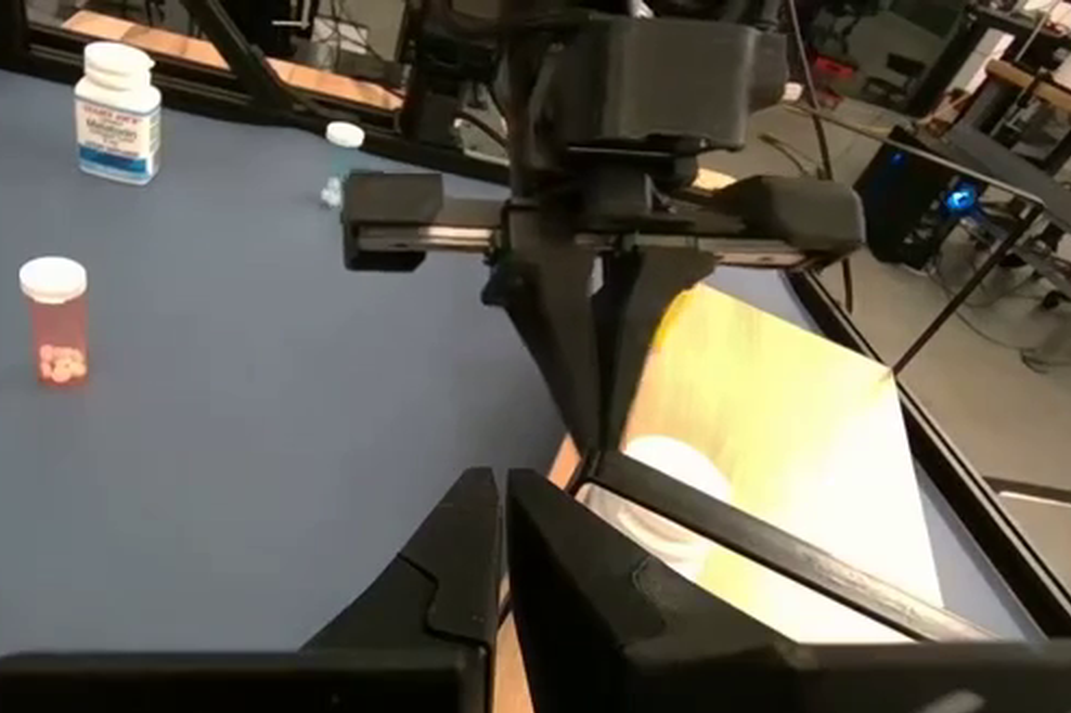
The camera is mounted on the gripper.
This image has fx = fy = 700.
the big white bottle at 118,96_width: 5.3 cm
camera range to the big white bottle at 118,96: 46.1 cm
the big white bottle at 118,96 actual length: 8.7 cm
